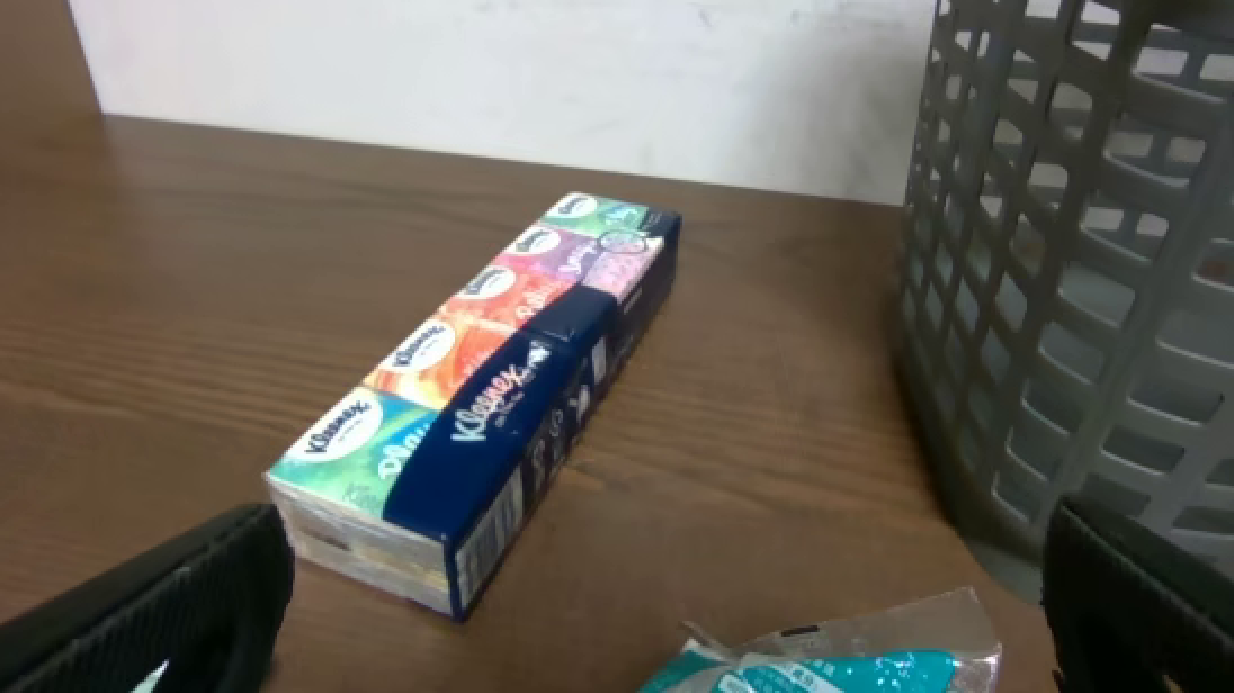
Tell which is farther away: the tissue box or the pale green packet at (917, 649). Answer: the tissue box
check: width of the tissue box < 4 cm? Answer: no
